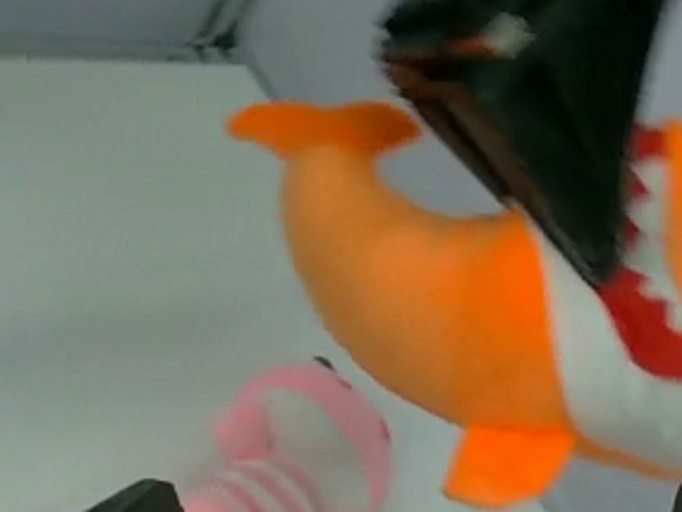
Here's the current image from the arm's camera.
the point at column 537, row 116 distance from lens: 265 mm
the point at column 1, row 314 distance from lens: 610 mm
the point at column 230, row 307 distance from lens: 710 mm
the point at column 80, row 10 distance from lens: 866 mm
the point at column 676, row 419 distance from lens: 270 mm
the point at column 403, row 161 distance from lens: 829 mm
